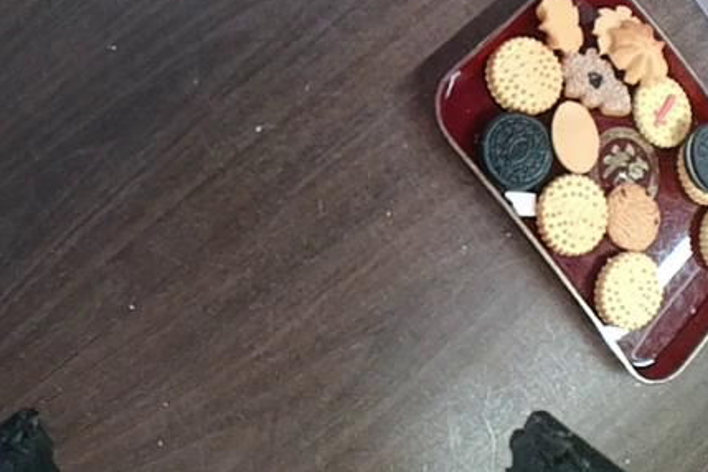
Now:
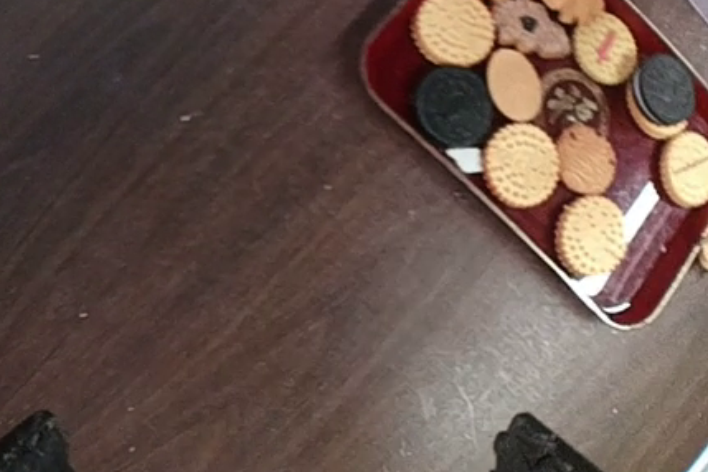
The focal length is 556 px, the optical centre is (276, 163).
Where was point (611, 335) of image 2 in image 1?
[634, 388]
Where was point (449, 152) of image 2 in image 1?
[508, 194]
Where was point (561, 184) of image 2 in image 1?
[607, 237]
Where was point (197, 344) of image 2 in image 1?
[241, 349]
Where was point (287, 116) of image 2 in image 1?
[358, 140]
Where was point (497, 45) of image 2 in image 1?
[563, 97]
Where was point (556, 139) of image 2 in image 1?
[608, 194]
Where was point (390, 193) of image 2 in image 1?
[446, 227]
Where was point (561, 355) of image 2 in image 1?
[585, 401]
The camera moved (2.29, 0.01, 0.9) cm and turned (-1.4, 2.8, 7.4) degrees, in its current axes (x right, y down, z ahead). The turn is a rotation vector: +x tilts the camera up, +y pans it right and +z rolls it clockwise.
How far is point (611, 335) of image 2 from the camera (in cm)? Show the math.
Same point in image 1: (634, 388)
Lens distortion: too large to triangulate
Estimated depth ~ 29.0 cm
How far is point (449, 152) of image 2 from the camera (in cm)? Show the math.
Same point in image 1: (508, 194)
Lens distortion: too large to triangulate
Estimated depth ~ 30.2 cm
